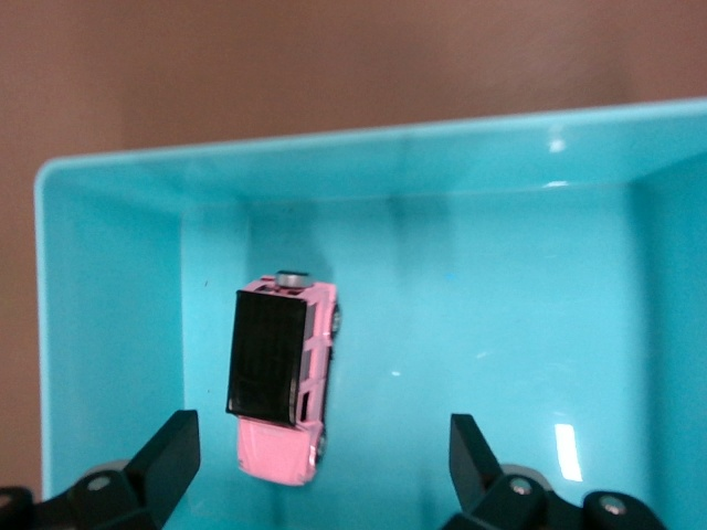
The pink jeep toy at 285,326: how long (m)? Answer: 0.117 metres.
